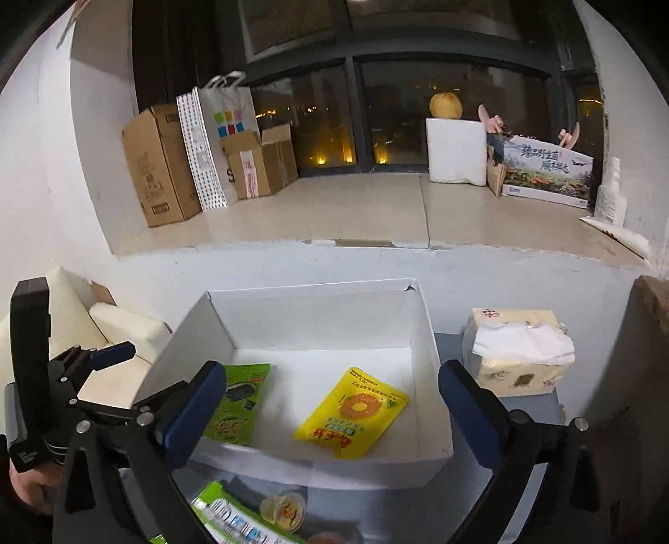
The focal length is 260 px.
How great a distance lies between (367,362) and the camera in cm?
33.5

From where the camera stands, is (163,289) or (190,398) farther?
(163,289)

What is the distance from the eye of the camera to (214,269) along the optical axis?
1.579ft

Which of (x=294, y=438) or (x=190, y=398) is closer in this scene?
(x=190, y=398)

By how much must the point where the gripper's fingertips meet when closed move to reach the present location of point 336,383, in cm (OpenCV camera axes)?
(0.7, 8.4, 18.3)

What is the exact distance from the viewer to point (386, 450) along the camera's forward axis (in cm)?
22.5

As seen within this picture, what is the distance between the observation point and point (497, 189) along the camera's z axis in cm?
47.0

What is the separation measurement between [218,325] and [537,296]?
1.630 ft

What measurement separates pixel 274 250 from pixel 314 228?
78 millimetres

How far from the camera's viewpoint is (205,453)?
0.604ft

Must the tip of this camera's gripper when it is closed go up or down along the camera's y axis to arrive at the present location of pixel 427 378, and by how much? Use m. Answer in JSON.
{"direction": "down", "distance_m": 0.045}

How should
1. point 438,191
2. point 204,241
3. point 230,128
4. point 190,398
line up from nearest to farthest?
point 190,398 → point 204,241 → point 438,191 → point 230,128

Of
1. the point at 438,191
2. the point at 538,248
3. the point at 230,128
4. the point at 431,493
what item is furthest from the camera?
the point at 230,128

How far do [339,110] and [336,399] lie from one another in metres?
0.833

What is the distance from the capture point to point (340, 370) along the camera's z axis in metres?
0.330

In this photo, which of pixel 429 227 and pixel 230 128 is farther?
pixel 230 128

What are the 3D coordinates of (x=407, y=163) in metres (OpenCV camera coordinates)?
(0.257, -0.418, 0.755)

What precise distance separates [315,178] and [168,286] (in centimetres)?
57.6

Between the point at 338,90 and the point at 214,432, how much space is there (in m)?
0.933

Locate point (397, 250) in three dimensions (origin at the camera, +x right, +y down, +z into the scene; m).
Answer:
(0.096, -0.055, 0.353)

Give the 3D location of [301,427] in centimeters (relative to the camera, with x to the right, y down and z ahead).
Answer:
(-3.2, 15.5, 26.0)

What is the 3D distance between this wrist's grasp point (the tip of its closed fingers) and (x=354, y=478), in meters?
0.116

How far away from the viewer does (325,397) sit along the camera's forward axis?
0.296 metres

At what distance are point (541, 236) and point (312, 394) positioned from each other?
432 millimetres

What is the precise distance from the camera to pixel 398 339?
337mm

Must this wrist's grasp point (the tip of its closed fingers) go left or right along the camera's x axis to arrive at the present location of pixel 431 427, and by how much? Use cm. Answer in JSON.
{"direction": "right", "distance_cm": 8.4}

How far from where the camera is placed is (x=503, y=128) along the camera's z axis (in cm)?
55.7
